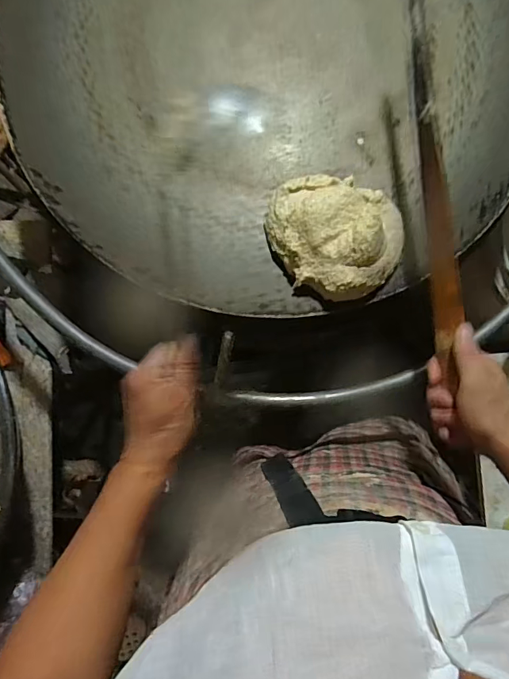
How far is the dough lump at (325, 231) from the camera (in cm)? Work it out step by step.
Endpoints: (264, 233), (404, 233)
Real size ~ 14.9 cm
Size in pixels = 404 - 264 = 140 px
Focal length ~ 450 px
Distance = focal length * real size / size in pixels = 450 * 14.9 / 140 = 47.9 cm
